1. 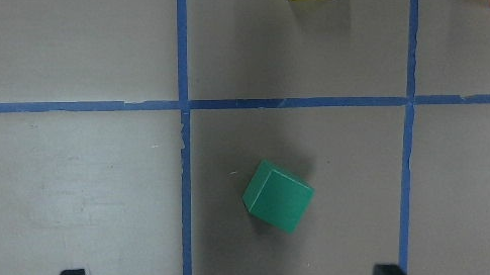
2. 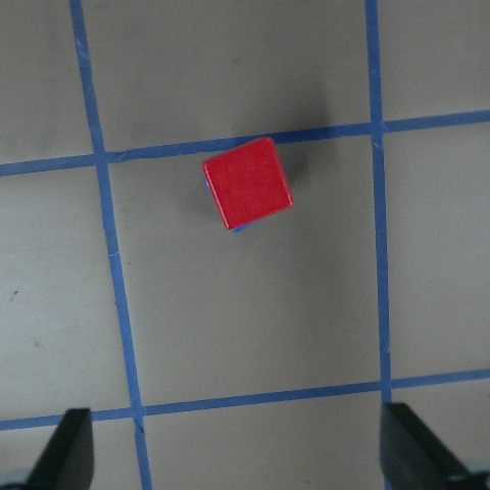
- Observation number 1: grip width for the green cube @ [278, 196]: 0.063 meters.
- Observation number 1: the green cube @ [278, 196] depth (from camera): 0.455 meters.
